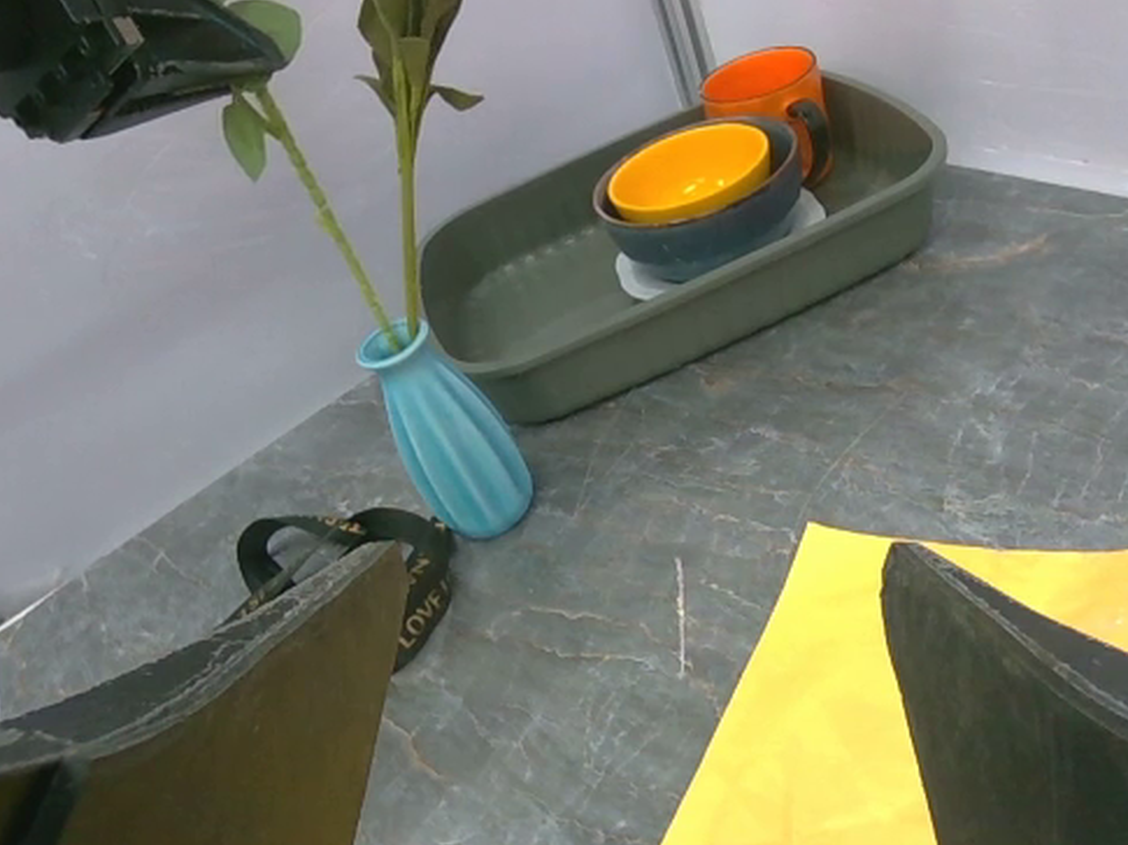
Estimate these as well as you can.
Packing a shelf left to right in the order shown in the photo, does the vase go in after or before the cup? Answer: before
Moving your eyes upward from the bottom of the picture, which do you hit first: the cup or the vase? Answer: the vase
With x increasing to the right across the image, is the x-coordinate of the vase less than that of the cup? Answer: yes
